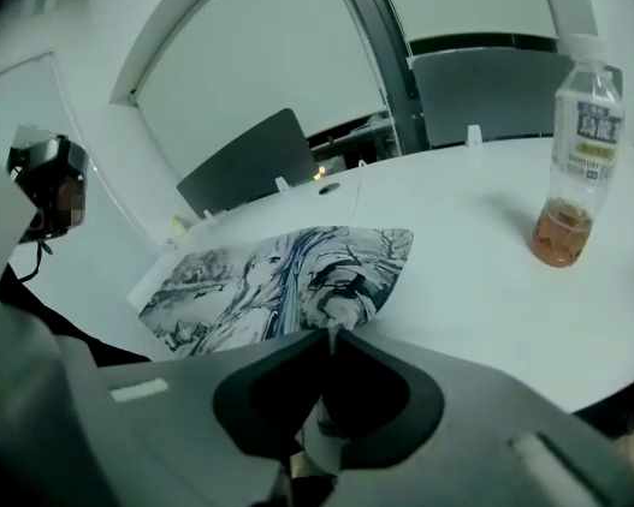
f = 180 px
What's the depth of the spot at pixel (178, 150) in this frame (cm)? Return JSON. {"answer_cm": 86.0}
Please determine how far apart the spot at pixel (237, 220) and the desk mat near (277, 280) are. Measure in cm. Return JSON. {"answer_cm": 45.9}
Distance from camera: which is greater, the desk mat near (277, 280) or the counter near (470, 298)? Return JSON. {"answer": "desk mat"}
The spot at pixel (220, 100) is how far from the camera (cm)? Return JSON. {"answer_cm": 61.5}
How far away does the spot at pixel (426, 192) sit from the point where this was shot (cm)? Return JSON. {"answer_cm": 29.5}
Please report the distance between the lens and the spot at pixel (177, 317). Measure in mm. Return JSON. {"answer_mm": 360}
